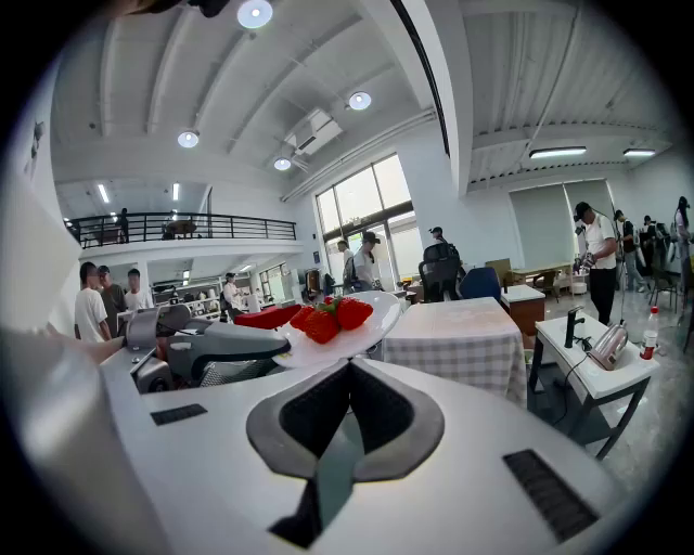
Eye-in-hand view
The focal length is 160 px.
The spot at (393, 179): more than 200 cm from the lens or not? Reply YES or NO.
YES
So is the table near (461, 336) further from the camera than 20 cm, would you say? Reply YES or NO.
YES
